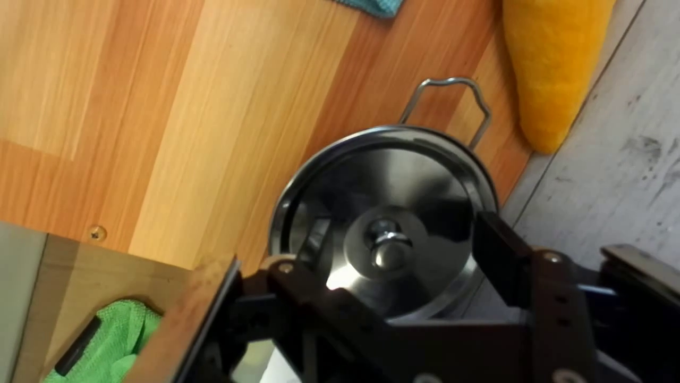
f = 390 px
Operator: Looking at this photo, what's the depth of the round knob @ (391, 253)? I need it in centimetres. Return JSON.
Robot: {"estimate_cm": 17.4}
Operator: What's the 3D distance the spot at (555, 318) to the spot at (602, 201)? I need it in centimetres. Return JSON.
Robot: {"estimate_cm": 9.8}
Operator: how far away is the shiny metal lid @ (383, 181) from the camera in this shot
I need it in centimetres. Return JSON.
Robot: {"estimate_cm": 16.9}
